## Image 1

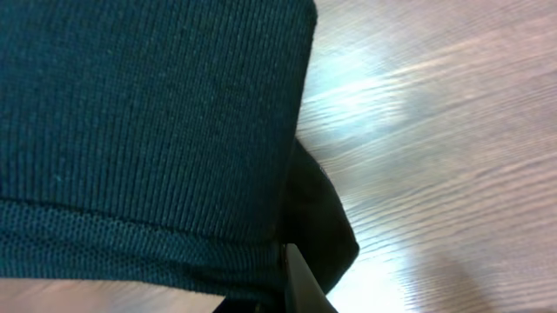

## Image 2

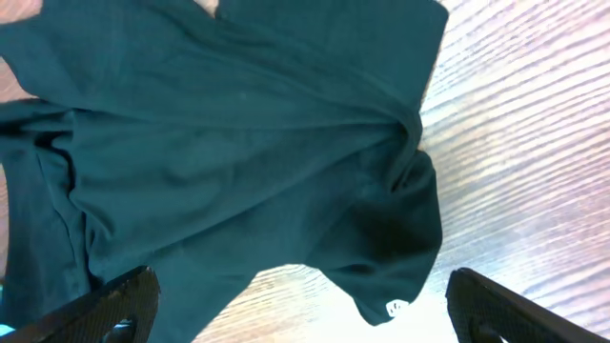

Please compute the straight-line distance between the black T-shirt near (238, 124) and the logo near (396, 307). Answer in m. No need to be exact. My estimate is 0.20m.
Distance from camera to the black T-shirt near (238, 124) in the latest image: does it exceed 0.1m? yep
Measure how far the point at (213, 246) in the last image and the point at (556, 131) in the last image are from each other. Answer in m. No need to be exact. I get 0.30m.
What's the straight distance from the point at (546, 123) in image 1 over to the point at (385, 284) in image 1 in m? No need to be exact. Around 0.28m, point to point.
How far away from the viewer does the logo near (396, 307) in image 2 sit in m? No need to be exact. I'd say 0.25m.
